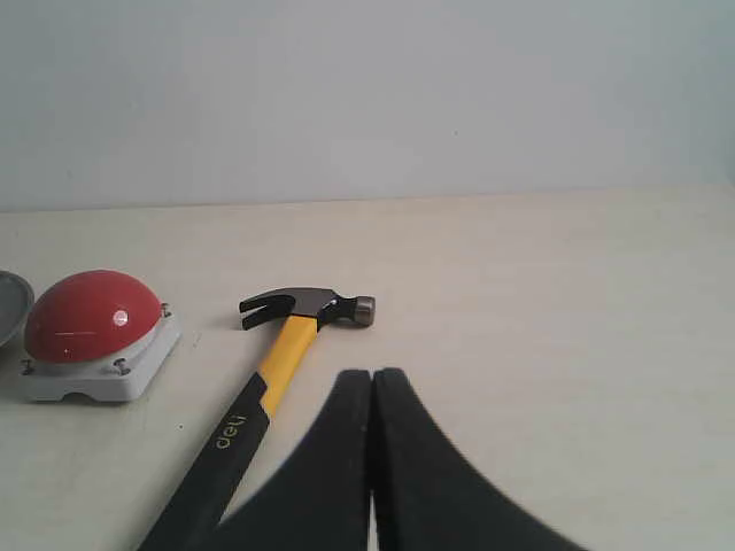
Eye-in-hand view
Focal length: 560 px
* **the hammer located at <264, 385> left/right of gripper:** left
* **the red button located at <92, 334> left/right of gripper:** left
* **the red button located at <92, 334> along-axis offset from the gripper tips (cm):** 25
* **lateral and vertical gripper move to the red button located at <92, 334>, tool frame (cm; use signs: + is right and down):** [-19, 11]
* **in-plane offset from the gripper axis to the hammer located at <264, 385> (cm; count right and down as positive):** [-7, 14]
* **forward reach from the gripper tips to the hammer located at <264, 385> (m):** 0.23
